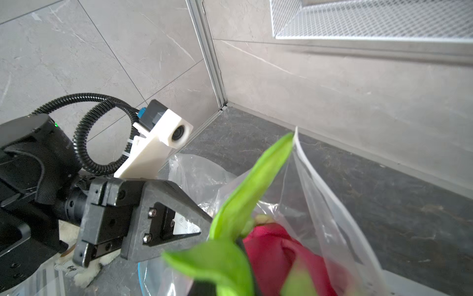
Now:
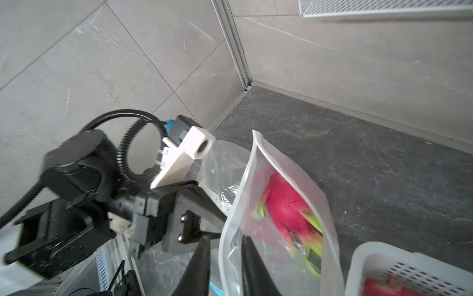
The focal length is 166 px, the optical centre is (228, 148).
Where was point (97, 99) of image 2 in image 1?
[47, 96]
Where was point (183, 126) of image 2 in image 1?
moved
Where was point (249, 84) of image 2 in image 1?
[225, 105]
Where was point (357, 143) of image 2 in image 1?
[323, 164]
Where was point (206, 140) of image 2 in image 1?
moved
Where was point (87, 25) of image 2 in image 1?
[48, 13]
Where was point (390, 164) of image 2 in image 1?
[353, 184]
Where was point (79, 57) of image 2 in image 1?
[31, 45]
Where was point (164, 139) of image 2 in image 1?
moved
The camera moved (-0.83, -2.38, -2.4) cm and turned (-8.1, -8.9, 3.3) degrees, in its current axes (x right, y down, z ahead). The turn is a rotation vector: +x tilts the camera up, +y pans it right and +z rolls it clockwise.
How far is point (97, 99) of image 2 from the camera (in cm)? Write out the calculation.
Match in image 1: (47, 96)
Lens distortion: small
Without the rotation = (47, 96) rotated by (8.1, 8.9, -3.3) degrees = (86, 87)
Disparity in y = 87 - 99 = -12 px
Pixels from centre = 87 - 148 = -61 px
Depth = (focal length * move down - pixels from centre * move ahead) / disparity = (166 * (-2.38) - (-61) * (-2.4)) / (-12) = (-395.08 - 146.4) / (-12) = -541.48 / (-12) = 45.1 cm
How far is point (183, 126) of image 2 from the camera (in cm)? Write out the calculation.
Match in image 1: it moved, so can't triangulate
Depth by eye ~ 18.5 cm
